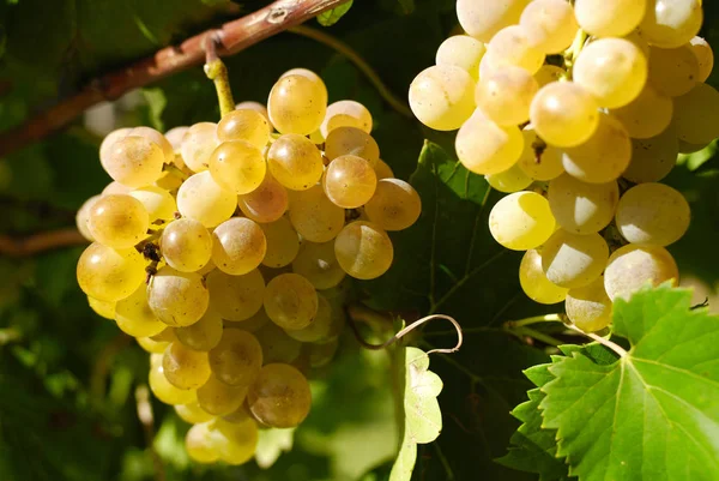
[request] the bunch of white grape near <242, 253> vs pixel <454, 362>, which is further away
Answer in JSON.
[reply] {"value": "pixel <454, 362>"}
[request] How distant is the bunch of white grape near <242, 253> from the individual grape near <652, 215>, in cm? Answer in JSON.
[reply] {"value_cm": 10.8}
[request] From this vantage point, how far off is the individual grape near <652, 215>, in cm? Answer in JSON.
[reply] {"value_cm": 28.5}
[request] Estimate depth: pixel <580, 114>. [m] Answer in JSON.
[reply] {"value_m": 0.267}
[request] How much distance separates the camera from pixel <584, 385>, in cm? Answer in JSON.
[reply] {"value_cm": 30.3}
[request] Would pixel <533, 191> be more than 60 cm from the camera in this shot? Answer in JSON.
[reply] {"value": false}
